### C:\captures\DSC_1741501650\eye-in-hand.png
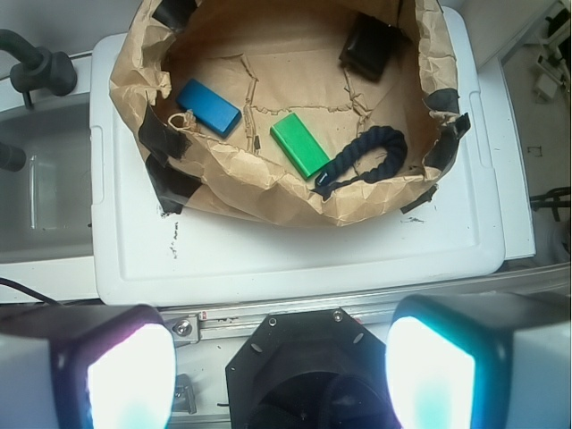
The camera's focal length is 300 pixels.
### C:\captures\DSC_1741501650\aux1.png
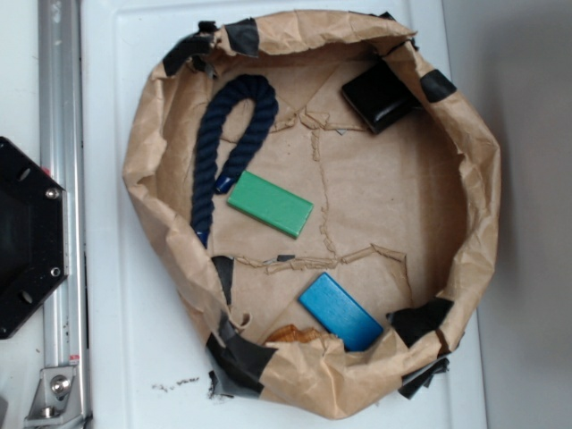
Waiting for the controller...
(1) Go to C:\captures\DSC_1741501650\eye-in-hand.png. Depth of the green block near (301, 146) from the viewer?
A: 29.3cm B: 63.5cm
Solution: A
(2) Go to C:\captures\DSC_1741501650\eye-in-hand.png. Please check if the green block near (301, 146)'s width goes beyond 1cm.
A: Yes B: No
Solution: A
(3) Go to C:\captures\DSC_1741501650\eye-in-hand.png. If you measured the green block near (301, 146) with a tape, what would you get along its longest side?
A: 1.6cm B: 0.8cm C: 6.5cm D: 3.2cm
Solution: C
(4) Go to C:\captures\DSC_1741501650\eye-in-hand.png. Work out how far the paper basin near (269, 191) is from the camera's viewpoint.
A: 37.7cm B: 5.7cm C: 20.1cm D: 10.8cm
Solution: C
